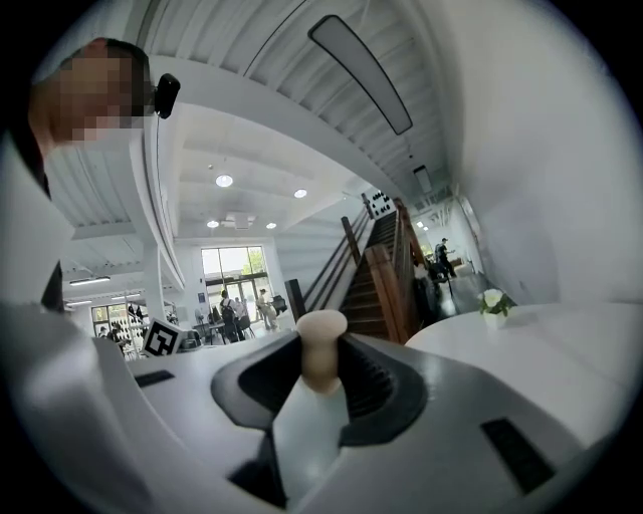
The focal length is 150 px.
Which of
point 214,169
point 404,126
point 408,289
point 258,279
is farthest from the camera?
point 258,279

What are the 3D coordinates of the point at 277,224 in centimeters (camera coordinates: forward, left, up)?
(762.1, 241.1, 178.8)

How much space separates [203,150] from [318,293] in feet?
17.174

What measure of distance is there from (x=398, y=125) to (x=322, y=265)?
2.372 meters

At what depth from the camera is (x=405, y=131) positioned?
110.8 cm

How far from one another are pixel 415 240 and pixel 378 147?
1.893 meters

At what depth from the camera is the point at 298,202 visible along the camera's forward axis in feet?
22.140

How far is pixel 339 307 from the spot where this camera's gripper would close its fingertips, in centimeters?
275.0

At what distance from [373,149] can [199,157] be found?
16.507 feet

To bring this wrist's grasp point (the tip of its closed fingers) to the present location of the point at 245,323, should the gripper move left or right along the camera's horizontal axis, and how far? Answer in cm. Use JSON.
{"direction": "left", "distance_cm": 232.3}

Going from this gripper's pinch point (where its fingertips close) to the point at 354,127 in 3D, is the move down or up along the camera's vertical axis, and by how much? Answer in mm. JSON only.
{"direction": "up", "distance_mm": 1518}

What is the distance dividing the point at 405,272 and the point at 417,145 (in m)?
1.930

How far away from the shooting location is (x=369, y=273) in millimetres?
3014

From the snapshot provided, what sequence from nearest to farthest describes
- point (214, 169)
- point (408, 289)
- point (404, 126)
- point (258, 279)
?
point (404, 126), point (408, 289), point (214, 169), point (258, 279)

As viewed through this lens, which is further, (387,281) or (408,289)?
(408,289)

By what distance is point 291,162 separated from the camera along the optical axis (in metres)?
4.797

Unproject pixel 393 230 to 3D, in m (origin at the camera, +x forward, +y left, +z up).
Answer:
(3.860, -1.897, 0.764)

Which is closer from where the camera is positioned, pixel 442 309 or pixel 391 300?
pixel 391 300

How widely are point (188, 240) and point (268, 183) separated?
485.8 cm

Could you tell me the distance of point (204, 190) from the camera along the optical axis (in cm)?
442.7

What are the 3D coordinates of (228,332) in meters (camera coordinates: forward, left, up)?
(3.030, 2.265, -1.775)

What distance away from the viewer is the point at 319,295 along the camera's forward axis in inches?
98.74

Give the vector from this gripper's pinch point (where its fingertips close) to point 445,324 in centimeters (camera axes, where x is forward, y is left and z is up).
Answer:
(47.1, -59.6, -26.9)

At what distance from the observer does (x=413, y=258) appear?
265.5 centimetres

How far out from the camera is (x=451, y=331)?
0.498 meters

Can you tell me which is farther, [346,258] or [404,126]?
[346,258]

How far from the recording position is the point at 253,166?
4.433 m
